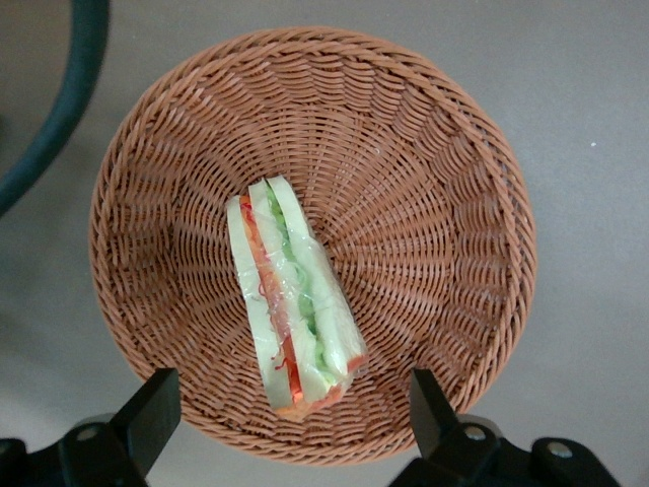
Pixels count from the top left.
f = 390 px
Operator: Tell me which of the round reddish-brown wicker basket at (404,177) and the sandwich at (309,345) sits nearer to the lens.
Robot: the sandwich
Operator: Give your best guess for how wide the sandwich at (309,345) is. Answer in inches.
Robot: around 2.1 in
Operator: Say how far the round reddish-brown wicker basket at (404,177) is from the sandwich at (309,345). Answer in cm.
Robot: around 13.9 cm
